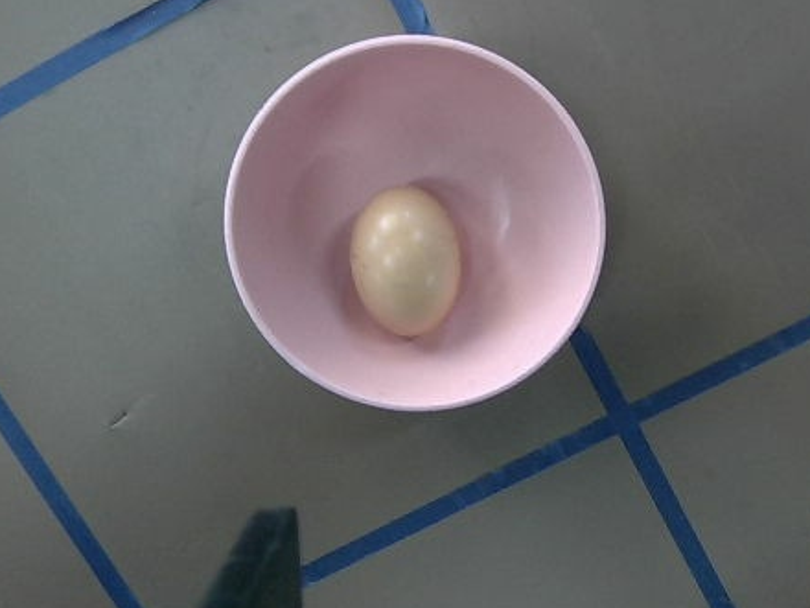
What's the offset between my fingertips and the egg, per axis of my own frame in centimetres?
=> 4.3 cm left, 2.8 cm up and 16.6 cm forward, gripper frame.
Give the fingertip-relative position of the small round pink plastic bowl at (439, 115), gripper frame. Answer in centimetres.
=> You'd move 3.2 cm left, 8.0 cm up and 18.7 cm forward.
